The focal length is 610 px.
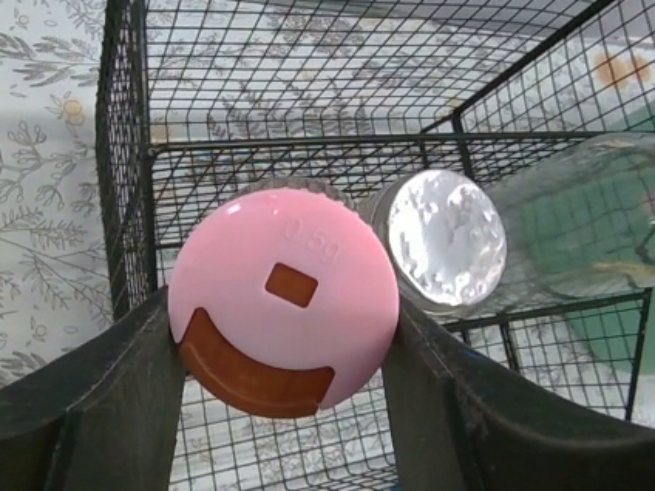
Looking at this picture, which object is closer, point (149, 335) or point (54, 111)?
point (149, 335)

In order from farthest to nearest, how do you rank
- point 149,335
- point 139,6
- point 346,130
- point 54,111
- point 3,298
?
point 346,130, point 54,111, point 3,298, point 139,6, point 149,335

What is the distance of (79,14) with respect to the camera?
0.391 metres

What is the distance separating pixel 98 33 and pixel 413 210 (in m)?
0.275

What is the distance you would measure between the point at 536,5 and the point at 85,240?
1.320 ft

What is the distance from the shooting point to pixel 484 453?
2.77 inches

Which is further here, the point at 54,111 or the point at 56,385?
the point at 54,111

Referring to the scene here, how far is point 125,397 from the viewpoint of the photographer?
0.088 meters

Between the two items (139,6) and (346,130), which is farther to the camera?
(346,130)

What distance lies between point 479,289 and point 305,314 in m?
0.133

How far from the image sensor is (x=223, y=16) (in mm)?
434

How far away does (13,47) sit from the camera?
0.369m

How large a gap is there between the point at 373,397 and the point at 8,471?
37.5 centimetres

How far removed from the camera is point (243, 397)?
128 millimetres

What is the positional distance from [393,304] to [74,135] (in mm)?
310

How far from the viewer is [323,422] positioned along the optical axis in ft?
1.298

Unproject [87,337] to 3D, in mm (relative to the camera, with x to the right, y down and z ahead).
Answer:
(-142, 54, 350)

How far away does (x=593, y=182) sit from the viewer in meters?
0.238

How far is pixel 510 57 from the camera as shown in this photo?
53.1 cm

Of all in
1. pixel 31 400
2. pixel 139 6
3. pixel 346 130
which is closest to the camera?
pixel 31 400

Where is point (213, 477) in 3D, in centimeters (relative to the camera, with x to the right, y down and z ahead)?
(-6.8, 13.9, 36.1)

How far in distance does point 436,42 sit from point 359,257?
422 mm

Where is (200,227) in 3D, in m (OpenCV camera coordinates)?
(-0.027, -0.004, 0.125)
